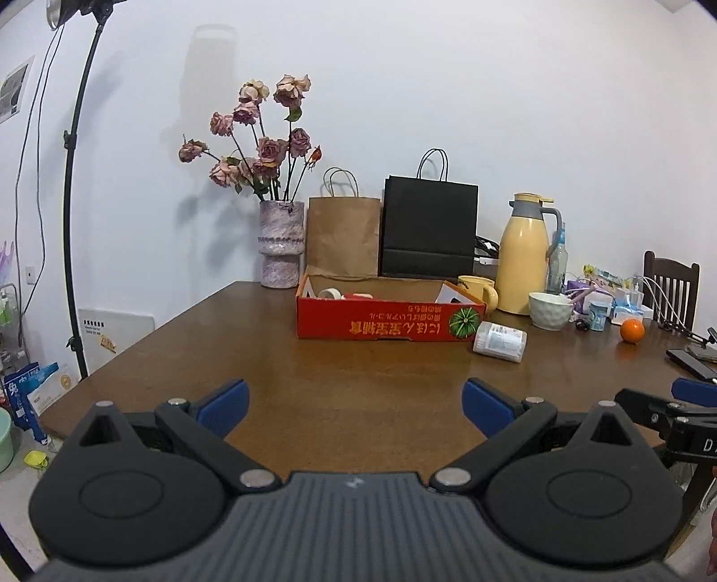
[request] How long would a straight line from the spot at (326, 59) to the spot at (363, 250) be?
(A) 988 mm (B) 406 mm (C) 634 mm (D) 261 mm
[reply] (C)
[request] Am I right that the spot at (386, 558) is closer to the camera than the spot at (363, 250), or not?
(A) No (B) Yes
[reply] (B)
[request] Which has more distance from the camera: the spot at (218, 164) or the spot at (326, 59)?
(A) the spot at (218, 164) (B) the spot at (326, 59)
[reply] (B)
